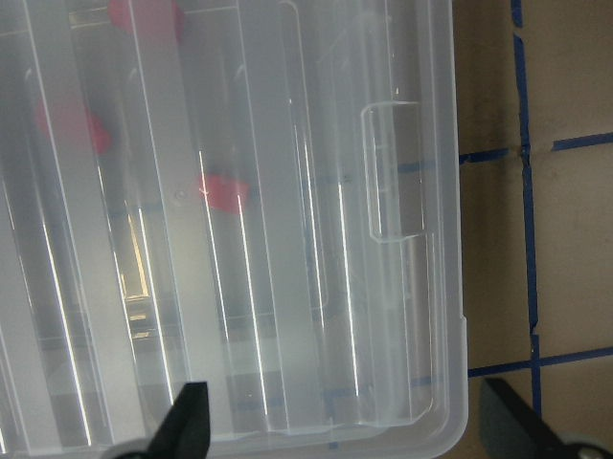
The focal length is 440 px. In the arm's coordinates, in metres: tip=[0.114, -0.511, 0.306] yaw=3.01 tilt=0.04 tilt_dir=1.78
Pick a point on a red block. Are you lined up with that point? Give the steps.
Red block: pixel (222, 191)
Going straight down, the gripper lands at: (316, 246)
Gap right in the image ≈ -0.081 m
Gap up in the image ≈ 0.063 m
Image right, in the arm's axes = (cos(yaw), sin(yaw)) = (cos(3.01), sin(3.01)) = (-0.991, 0.131)
Image up, in the arm's axes = (-sin(yaw), cos(yaw)) = (-0.131, -0.991)
Move = gap right × image right + gap up × image up = -0.081 × (-0.991, 0.131) + 0.063 × (-0.131, -0.991) = (0.072, -0.073) m
Target = tip + move = (0.114, -0.511) + (0.072, -0.073) = (0.186, -0.584) m
Distance to move = √(0.072² + (-0.073)²) = 0.103 m
Lined up (within 0.02 m)? 0.103 ≥ 0.02, so no
